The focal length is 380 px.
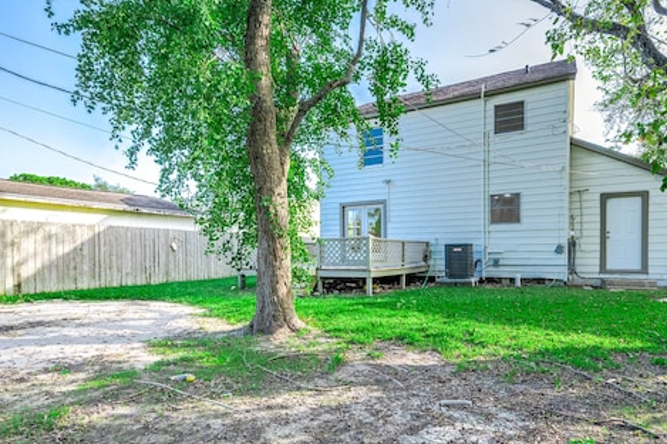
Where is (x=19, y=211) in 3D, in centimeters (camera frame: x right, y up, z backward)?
(-882, 24, -1161)

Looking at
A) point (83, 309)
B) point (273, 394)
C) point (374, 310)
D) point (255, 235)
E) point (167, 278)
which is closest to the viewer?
point (273, 394)

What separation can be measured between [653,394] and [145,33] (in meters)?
6.36

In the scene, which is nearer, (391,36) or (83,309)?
(391,36)

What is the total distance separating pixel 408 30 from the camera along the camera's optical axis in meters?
5.98

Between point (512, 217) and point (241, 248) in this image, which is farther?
point (512, 217)

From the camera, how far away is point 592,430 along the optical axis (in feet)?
7.43

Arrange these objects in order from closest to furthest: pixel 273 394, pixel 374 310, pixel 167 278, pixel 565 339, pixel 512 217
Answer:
pixel 273 394 → pixel 565 339 → pixel 374 310 → pixel 512 217 → pixel 167 278

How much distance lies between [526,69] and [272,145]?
10.1 metres

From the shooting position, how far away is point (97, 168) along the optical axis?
1848 cm

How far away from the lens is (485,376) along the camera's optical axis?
11.0ft

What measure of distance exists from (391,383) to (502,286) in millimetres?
8064

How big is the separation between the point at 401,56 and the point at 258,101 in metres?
2.35

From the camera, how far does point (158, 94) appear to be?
4.42 meters

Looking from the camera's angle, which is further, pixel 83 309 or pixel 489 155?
pixel 489 155

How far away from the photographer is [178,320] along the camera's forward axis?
22.0 ft

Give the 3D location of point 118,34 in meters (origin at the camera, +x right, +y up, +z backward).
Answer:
(-2.49, 2.16, -4.89)

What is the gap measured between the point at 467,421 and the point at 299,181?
15.1 feet

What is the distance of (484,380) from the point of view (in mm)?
3257

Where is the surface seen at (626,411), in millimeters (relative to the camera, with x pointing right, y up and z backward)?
(2100, -1361, -2507)

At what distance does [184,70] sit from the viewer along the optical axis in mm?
4145

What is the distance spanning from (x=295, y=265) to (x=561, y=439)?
4.39 meters

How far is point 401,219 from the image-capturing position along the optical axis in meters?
12.4
